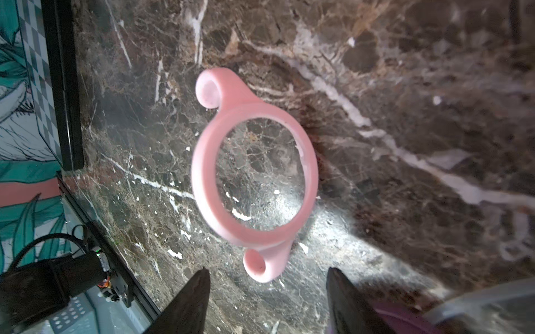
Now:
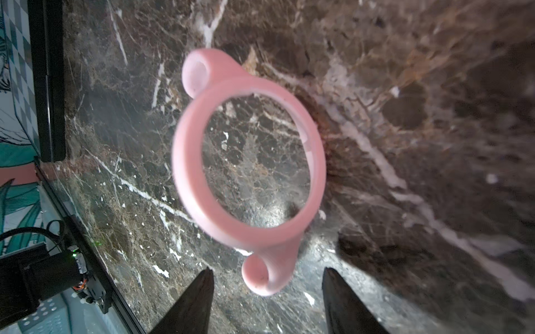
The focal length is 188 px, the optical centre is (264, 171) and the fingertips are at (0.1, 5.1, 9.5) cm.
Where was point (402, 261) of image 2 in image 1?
[376, 193]
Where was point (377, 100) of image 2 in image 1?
[338, 52]
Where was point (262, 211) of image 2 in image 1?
[256, 175]
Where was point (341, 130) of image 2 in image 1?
[312, 86]
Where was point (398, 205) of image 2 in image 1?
[366, 141]
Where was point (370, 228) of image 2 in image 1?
[346, 168]
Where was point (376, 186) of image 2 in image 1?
[346, 129]
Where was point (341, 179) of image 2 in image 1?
[317, 129]
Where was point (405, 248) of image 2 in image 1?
[377, 180]
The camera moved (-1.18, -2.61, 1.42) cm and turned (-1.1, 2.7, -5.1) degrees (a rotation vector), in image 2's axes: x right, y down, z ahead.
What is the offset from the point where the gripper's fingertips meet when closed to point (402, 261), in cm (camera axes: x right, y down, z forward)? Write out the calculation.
Match in image 1: (376, 193)
Lens distortion: small
With the camera's turn undone = (376, 193) rotated by (1.1, -2.7, 5.1) degrees = (362, 198)
Disparity in y = 198 - 261 = -63 px
Pixels from centre = 198 - 171 = 27 px
Depth = (focal length × move down - pixels from centre × move ahead) / disparity = (188 × (-2.61) - 27 × 1.42) / (-63) = (-490.68 - 38.34) / (-63) = -529.02 / (-63) = 8.4 cm
Right of the camera ≈ 6.2 cm
Down from the camera ≈ 3.8 cm
Offset = (right, down, depth) - fingertips = (6.2, 3.8, 8.4) - (0.1, 5.1, 9.5) = (6.1, -1.3, -1.1) cm
Would the fingertips close on that exact spot? no
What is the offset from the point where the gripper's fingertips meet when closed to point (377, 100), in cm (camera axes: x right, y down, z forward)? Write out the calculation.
Match in image 1: (338, 52)
Lens distortion: small, but non-square pixels can throw off triangulation
Estimated depth ≈ 8.3 cm
Right of the camera ≈ 5.0 cm
Down from the camera ≈ -3.0 cm
Offset = (right, down, depth) - fingertips = (5.0, -3.0, 8.3) - (0.1, 5.1, 9.5) = (4.9, -8.1, -1.2) cm
Would the fingertips close on that exact spot? no
